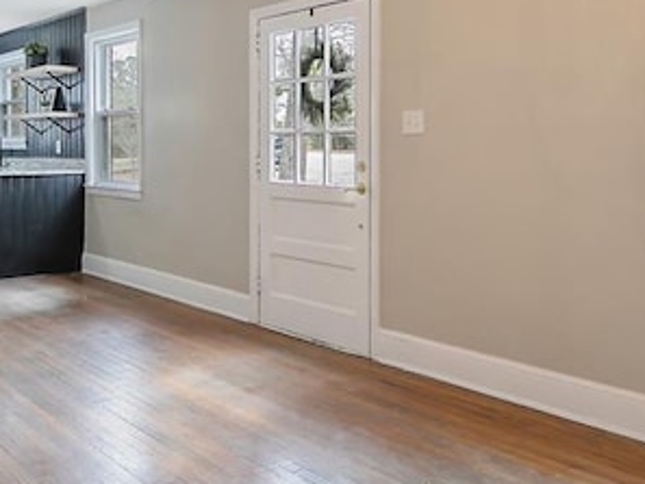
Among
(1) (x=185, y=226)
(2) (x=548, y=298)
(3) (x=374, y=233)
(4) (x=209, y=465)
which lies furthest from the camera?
(1) (x=185, y=226)

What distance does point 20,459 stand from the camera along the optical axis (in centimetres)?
263

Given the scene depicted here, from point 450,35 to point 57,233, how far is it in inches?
160

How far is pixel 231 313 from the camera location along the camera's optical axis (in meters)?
4.91

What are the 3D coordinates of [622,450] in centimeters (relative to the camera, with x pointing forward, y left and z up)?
(303, -112, -78)

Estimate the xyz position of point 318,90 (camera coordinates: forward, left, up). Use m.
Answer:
(4.21, 0.03, 0.91)

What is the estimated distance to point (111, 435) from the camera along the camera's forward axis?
290cm

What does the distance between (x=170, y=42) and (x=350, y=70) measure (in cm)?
186

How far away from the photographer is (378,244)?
3998mm

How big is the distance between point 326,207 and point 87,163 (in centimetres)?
294

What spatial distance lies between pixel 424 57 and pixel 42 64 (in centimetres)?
434

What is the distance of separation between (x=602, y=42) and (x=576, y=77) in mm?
175

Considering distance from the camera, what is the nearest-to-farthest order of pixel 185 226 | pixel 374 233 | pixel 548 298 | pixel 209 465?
pixel 209 465
pixel 548 298
pixel 374 233
pixel 185 226

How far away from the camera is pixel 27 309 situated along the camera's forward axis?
4.83 meters

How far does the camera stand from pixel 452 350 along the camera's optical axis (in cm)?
373

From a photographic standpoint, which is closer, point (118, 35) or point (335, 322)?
point (335, 322)

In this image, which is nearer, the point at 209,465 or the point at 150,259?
the point at 209,465

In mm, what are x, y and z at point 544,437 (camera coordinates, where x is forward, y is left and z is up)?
(3115, -862, -763)

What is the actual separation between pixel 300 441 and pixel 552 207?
4.93 feet

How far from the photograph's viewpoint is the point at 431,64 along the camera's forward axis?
3663mm

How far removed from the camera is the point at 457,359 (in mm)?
3713

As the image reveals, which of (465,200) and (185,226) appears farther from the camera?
(185,226)

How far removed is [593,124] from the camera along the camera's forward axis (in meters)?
3.16
